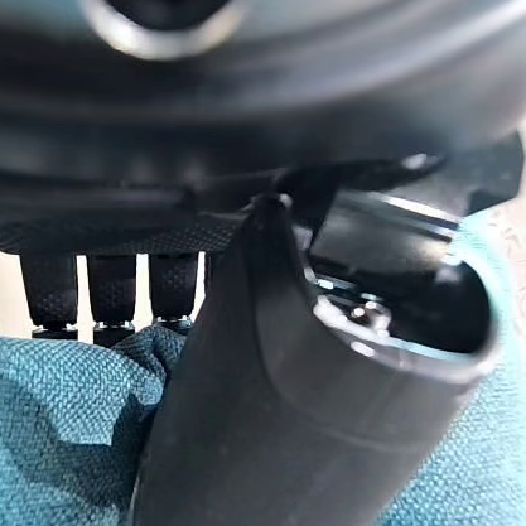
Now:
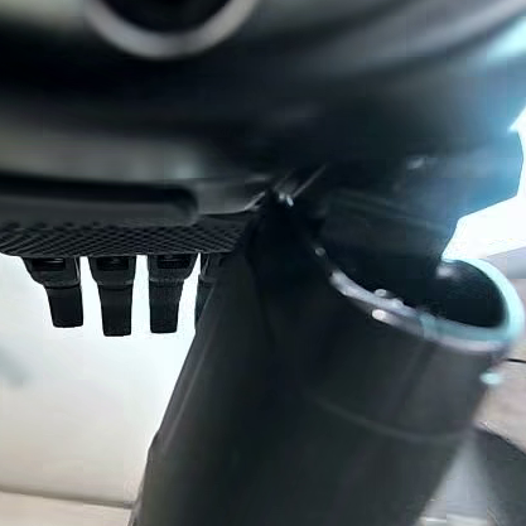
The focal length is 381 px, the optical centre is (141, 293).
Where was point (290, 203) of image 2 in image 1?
on the gripper
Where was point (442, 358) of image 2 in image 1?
moved
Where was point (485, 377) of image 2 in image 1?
on the gripper
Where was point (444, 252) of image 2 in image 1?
on the gripper
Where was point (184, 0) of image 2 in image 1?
on the gripper
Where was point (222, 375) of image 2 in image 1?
on the gripper
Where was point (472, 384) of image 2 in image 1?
on the gripper
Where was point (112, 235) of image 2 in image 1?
on the gripper
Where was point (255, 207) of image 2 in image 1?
on the gripper
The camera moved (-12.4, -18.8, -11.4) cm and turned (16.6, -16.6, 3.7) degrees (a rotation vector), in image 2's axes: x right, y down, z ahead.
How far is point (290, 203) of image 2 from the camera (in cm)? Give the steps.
Match in image 1: it moves with the camera, so can't triangulate
Estimated depth ≈ 6.2 cm
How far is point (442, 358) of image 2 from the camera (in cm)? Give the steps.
Match in image 1: it moved, so can't triangulate
Estimated depth ≈ 5.1 cm
